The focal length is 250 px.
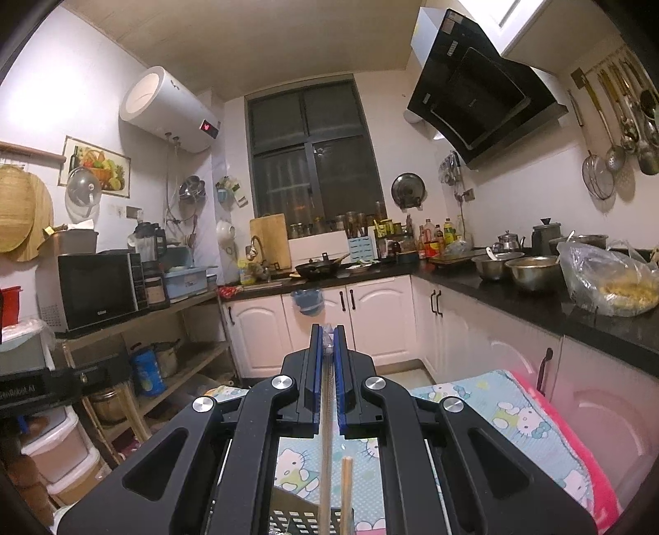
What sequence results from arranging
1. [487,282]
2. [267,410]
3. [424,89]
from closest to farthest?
[267,410] < [487,282] < [424,89]

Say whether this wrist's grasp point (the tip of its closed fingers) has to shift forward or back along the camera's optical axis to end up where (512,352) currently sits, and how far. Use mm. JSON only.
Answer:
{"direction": "forward", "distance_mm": 371}

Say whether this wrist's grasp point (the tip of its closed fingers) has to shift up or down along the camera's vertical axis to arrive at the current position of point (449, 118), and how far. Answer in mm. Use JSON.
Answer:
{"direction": "up", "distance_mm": 912}

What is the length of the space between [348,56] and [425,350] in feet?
8.293

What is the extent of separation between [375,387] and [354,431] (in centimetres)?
1.7

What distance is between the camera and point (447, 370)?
1.021 m

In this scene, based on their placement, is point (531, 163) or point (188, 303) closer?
point (531, 163)

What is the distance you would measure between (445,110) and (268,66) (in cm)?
166.3

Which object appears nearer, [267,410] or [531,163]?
[267,410]

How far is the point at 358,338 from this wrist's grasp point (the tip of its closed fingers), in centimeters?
151.3

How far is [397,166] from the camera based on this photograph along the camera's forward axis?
2004 mm

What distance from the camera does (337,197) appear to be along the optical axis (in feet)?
7.122

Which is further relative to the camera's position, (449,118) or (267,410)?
(449,118)

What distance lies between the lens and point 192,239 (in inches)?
71.29

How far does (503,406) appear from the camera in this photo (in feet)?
1.148

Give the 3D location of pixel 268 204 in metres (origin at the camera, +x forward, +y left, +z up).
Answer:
(2.270, 0.555, 0.623)

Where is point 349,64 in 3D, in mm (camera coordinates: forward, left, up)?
(1849, -211, 2011)

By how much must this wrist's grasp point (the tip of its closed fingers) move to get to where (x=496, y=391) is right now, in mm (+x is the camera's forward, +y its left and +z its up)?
(277, -359, -221)

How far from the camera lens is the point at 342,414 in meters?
0.069

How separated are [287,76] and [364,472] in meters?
2.804

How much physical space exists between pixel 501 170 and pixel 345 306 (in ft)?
4.115

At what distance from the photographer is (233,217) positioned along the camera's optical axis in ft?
6.966

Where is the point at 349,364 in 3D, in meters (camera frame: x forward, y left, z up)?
(0.095, -0.009, -0.037)

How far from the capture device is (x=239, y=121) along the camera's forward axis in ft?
6.832

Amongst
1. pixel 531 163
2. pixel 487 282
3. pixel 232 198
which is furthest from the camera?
pixel 232 198

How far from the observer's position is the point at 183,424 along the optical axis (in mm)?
51

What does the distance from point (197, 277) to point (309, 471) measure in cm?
141.7
